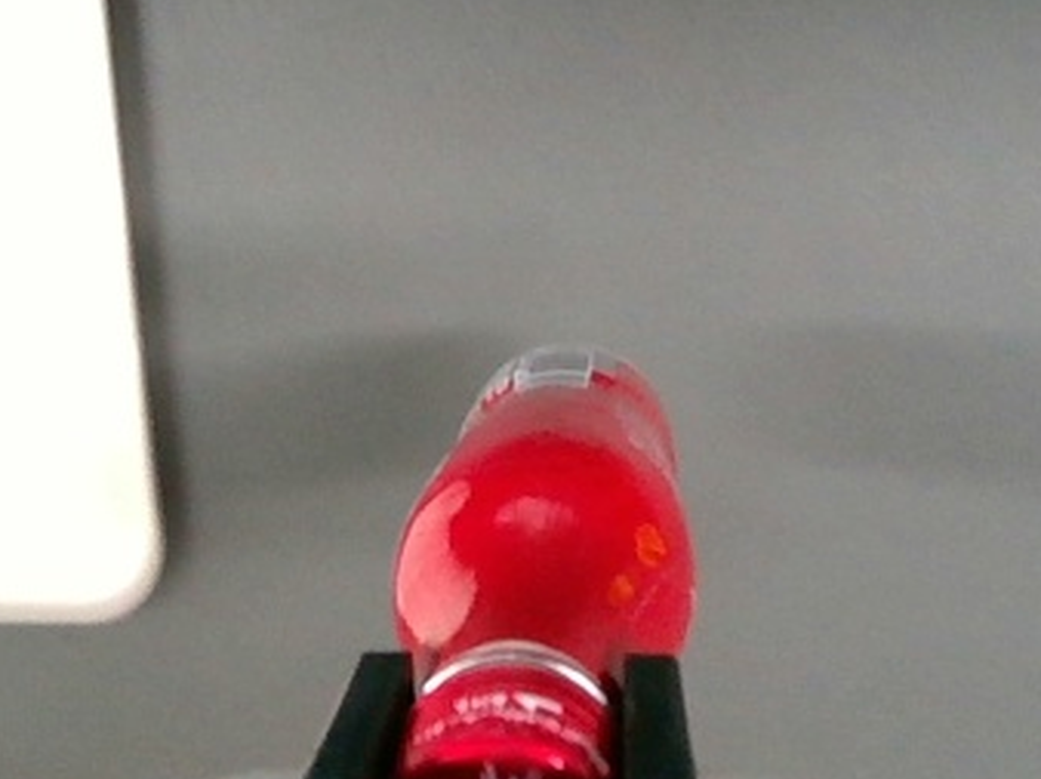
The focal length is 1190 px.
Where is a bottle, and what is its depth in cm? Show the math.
Position in the image: (543, 552)
Edges: (402, 642), (676, 651)
Span in pixels = sqrt((676 - 402)**2 + (651 - 642)**2) = 274 px
True span ~ 4.0 cm
Depth = focal length * true span / span in pixels = 1190 * 4.0 / 274 = 17.4 cm
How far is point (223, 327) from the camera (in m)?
0.435
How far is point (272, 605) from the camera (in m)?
0.460
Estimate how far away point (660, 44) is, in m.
0.408
